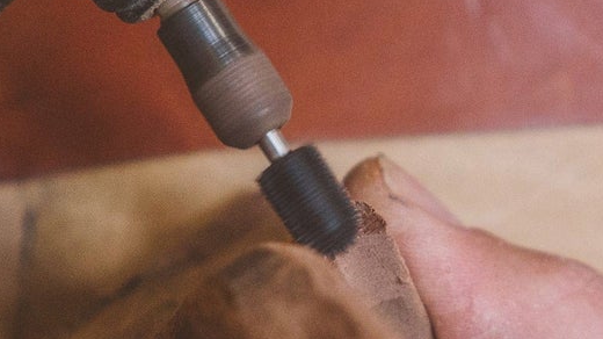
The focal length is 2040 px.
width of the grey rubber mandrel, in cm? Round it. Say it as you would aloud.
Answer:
One centimetre.
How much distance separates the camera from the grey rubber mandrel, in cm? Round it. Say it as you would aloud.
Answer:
Twenty-seven centimetres.
